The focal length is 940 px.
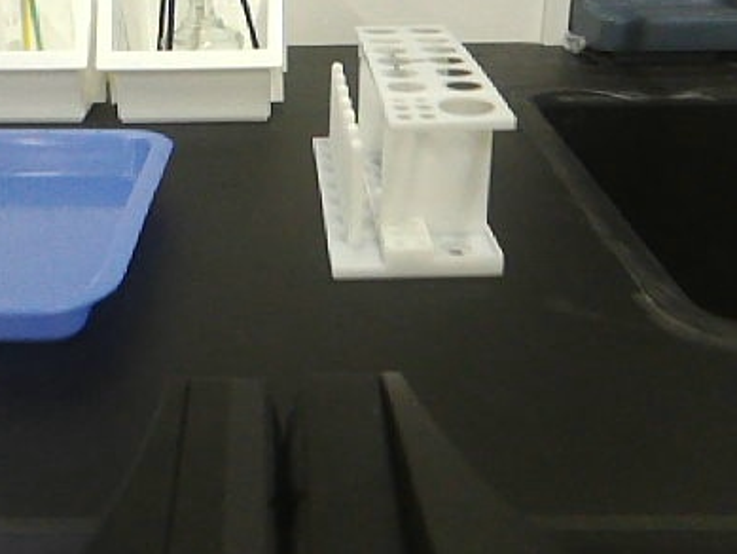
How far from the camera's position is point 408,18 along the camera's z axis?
1047 mm

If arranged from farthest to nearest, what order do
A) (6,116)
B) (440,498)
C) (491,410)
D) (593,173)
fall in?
1. (593,173)
2. (6,116)
3. (491,410)
4. (440,498)

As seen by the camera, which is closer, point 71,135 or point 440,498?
point 440,498

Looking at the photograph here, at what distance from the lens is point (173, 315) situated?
1.673 ft

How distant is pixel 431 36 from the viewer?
0.68 m

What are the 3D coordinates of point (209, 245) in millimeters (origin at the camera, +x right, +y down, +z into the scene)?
(-99, -19, 586)

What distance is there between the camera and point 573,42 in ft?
3.33

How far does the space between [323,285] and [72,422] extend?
17.1cm

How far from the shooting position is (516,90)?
0.90 meters

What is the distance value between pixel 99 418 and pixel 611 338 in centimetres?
26.0

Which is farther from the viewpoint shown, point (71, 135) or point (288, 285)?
point (71, 135)

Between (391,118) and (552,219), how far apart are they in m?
0.16

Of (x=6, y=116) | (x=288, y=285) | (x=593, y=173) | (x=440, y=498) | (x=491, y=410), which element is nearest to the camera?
(x=440, y=498)

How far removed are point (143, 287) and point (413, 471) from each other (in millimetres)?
459

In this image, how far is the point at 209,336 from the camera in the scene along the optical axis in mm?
494

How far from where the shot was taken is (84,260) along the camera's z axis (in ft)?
1.84

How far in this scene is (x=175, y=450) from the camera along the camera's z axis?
10.1cm

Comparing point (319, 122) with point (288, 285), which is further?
point (319, 122)

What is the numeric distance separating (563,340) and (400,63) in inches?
8.68

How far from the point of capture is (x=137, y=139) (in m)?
0.67

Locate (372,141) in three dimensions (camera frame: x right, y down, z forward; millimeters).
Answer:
(3, -89, 615)

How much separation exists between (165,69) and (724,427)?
1.652 ft

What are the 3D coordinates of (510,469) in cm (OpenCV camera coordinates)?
(5.9, 8.0, 41.2)
